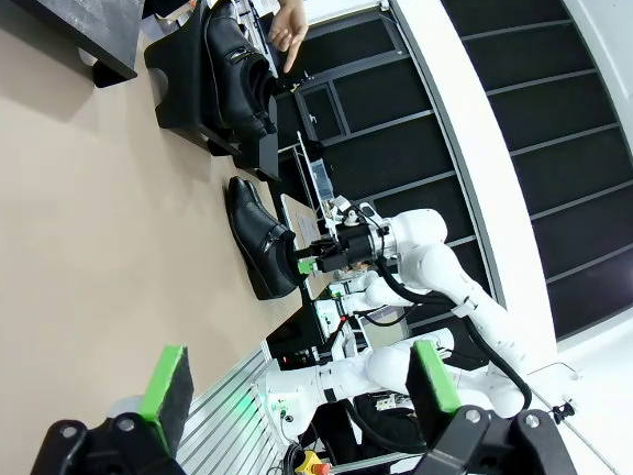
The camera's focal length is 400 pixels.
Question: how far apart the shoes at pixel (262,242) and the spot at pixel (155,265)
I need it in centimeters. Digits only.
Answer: 34

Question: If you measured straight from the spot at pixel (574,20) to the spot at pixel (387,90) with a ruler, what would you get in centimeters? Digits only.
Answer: 315

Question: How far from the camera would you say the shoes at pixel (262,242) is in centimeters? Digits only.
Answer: 79

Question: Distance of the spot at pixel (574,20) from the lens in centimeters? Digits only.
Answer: 429

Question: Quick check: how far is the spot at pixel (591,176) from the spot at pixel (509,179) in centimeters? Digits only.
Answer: 123

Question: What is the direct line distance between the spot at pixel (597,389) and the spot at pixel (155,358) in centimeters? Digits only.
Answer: 422

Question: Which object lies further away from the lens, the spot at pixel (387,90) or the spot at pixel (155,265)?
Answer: spot at pixel (387,90)

